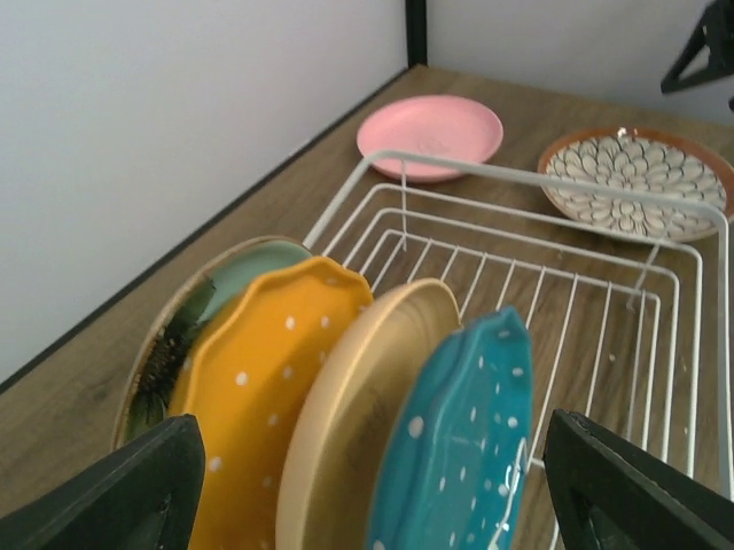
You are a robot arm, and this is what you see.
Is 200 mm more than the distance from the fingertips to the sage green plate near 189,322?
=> yep
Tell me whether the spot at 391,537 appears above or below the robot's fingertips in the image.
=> below
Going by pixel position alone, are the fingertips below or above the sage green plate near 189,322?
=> below
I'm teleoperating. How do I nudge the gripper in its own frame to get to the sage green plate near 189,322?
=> left 94 mm, down 46 mm and forward 128 mm
